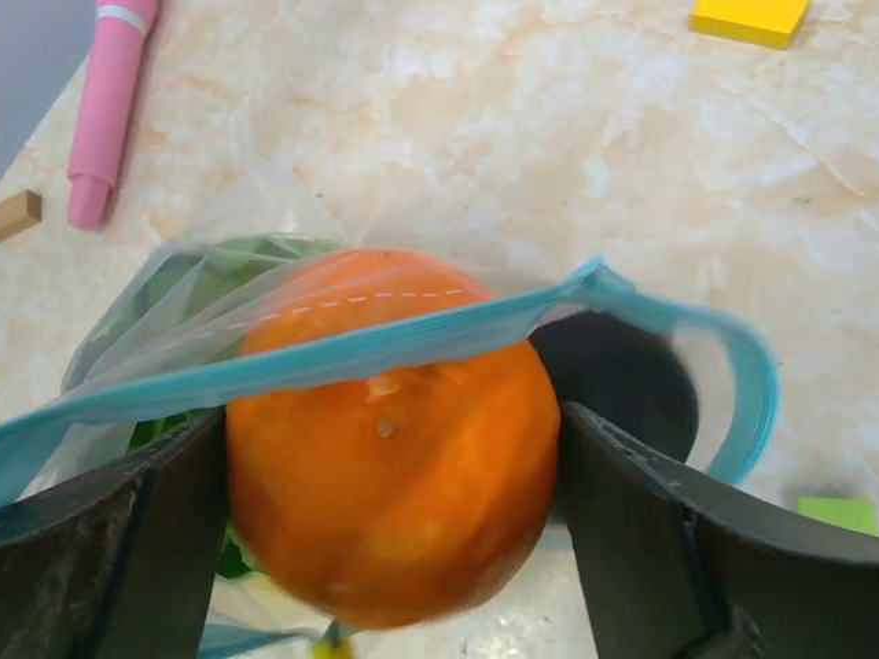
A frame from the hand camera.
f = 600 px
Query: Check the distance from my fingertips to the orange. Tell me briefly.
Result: The orange lies roughly 3.2 cm from the fingertips.
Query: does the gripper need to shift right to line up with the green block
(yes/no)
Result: Yes.
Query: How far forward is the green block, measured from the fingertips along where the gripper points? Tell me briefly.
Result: Along the tool axis, the green block sits beyond the tool tip by 1.3 cm.
